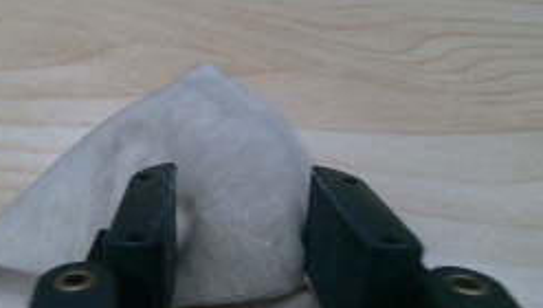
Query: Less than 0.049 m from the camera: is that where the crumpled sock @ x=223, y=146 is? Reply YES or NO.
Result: NO
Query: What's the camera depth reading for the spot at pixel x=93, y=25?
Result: about 0.166 m
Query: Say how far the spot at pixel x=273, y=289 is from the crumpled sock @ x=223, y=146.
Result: about 0.034 m
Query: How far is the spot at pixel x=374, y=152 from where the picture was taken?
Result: about 0.141 m
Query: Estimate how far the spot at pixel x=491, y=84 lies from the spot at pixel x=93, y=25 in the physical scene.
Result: about 0.131 m
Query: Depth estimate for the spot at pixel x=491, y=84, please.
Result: about 0.156 m
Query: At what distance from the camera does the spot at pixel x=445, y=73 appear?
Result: about 0.158 m
